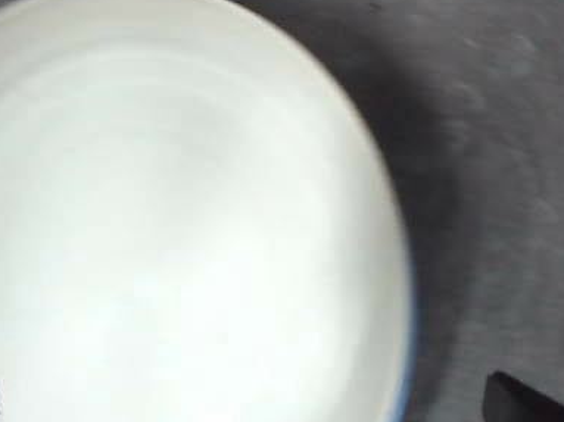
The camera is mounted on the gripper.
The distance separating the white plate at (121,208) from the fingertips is 5.4 inches.
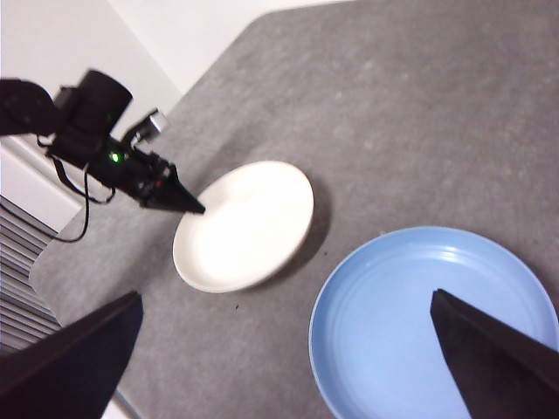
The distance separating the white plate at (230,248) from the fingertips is 15.3 inches.
